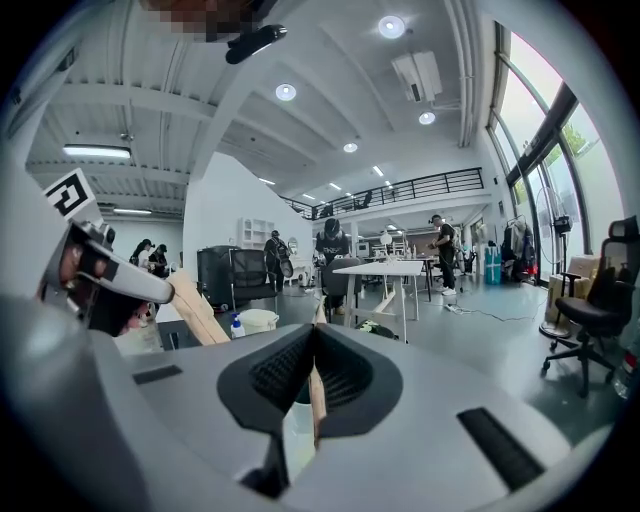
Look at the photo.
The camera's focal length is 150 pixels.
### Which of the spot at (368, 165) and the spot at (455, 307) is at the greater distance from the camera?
the spot at (368, 165)

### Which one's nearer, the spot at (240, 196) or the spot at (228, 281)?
the spot at (228, 281)

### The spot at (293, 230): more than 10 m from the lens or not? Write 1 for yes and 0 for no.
0

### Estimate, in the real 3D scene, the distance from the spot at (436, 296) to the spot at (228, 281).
3.65 m

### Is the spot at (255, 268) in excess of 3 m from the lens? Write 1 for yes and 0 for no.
0

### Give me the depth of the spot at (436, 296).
2.34 m

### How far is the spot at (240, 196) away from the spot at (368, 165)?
5.12 m

